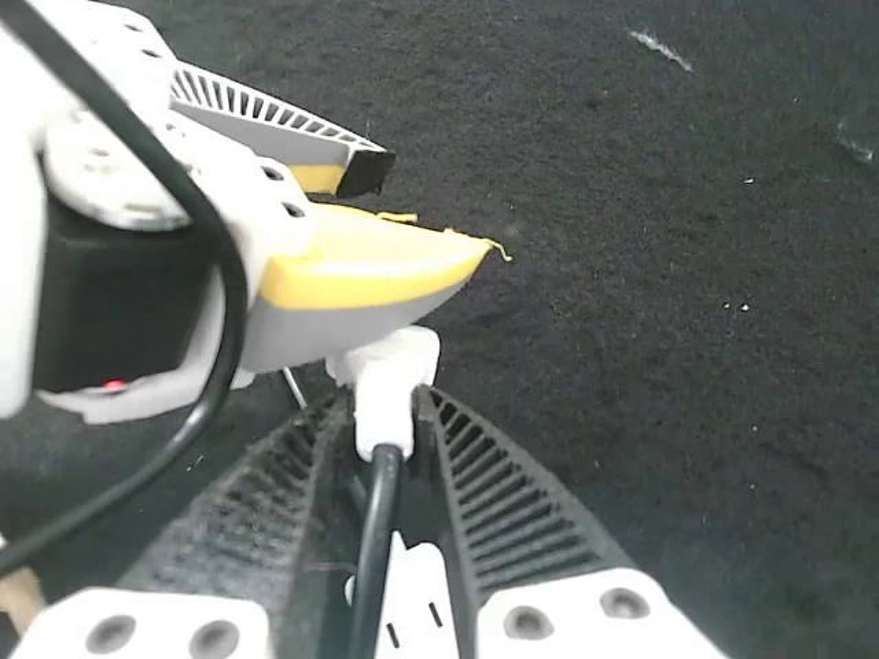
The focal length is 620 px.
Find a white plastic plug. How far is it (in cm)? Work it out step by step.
Position in the image: (386, 370)
Edge pixels: (377, 340), (413, 434)
Apparent span = sqrt((413 - 377)**2 + (434 - 340)**2) = 101 px
Physical span ~ 2.0 cm
Depth = focal length * physical span / apparent span = 620 * 2.0 / 101 = 12.3 cm
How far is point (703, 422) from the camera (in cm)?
20.7
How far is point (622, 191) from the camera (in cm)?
24.9
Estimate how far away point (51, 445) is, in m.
0.198
